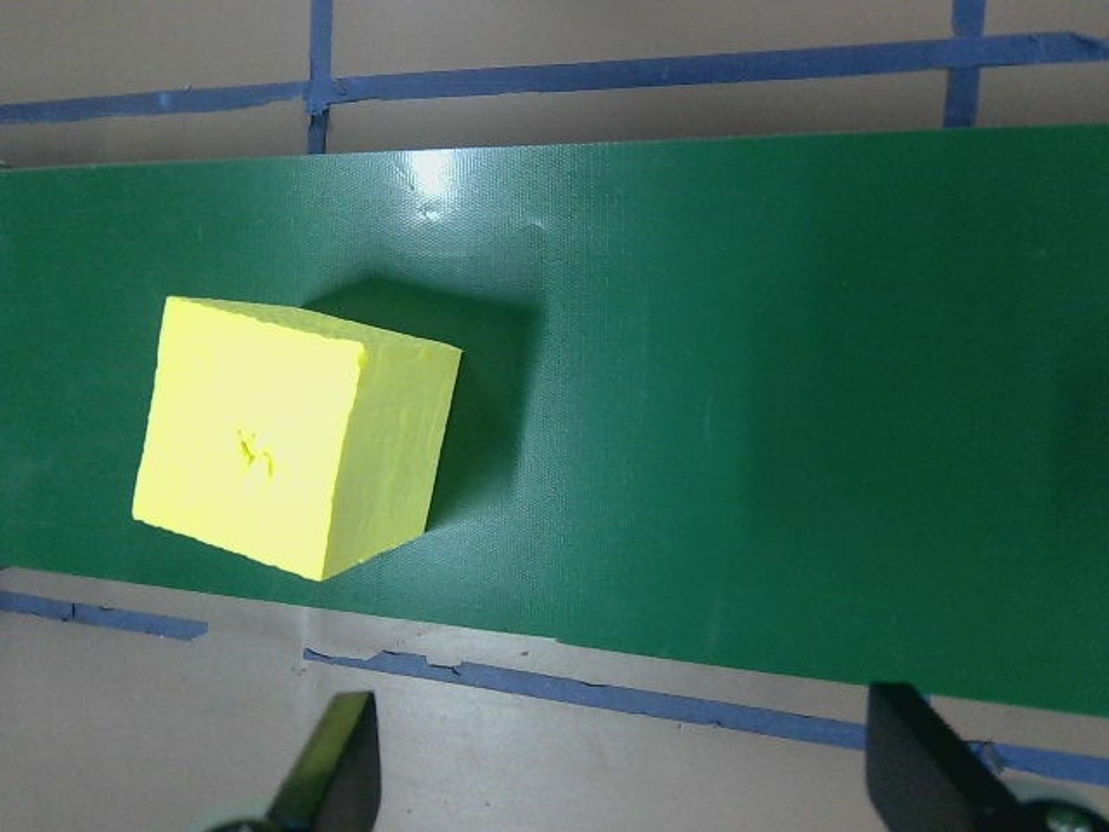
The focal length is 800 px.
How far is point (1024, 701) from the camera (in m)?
0.21
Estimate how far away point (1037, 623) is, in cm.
21.0
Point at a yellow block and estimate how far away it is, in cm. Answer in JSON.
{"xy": [286, 435], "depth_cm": 19.2}
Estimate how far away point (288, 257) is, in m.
0.26
